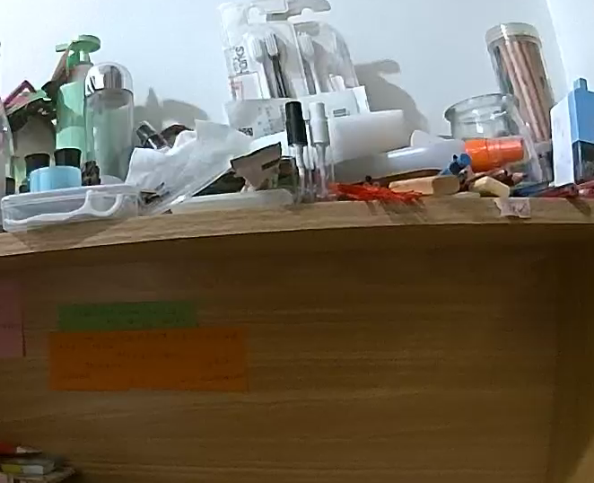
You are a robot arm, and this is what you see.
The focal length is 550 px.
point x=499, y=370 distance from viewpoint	51.2cm
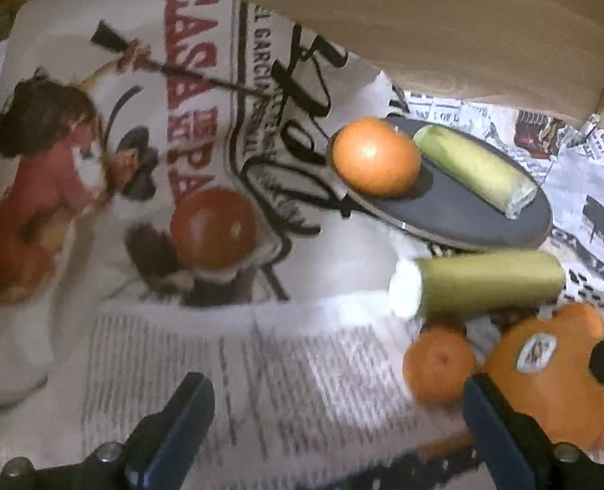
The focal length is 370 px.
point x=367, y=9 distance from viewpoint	32.2cm
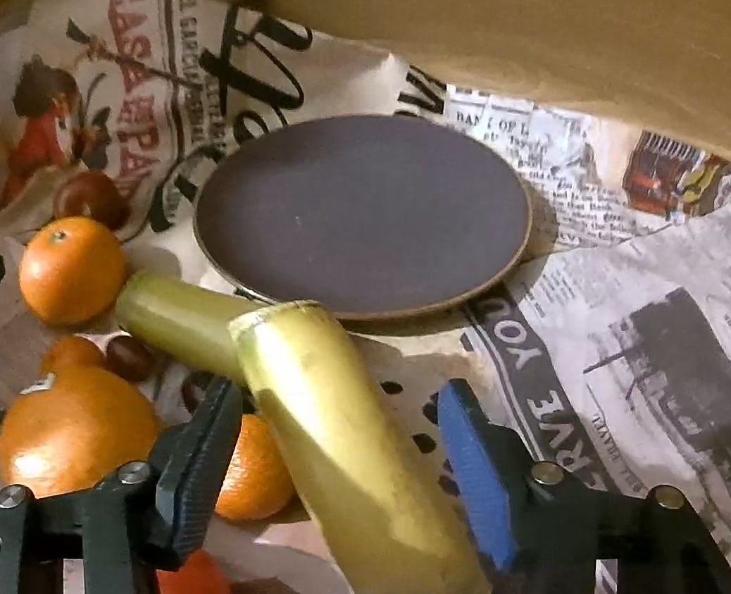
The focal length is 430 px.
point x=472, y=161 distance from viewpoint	27.1cm
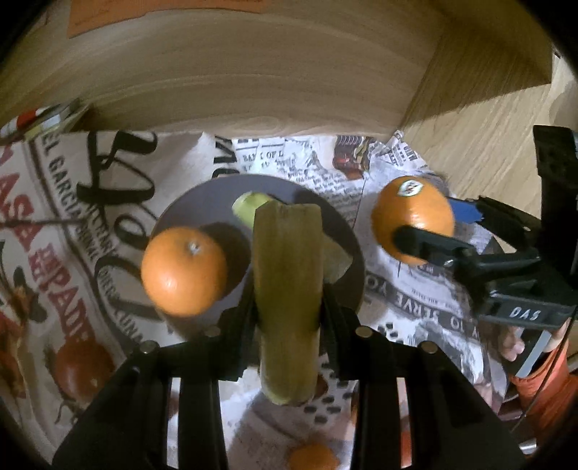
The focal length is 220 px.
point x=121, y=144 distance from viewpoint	12.3cm
